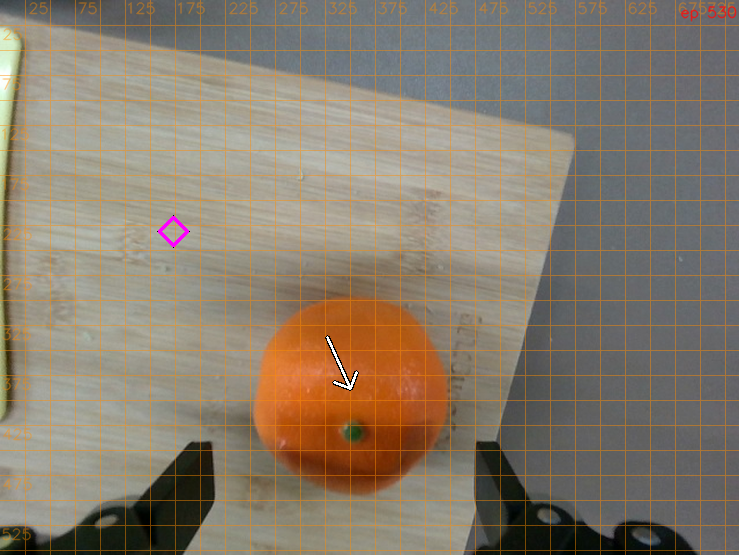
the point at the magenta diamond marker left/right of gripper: left
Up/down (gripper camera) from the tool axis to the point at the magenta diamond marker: up
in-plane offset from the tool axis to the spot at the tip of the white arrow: 0.003 meters to the right, then 0.028 meters up
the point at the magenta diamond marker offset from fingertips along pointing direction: 0.037 meters
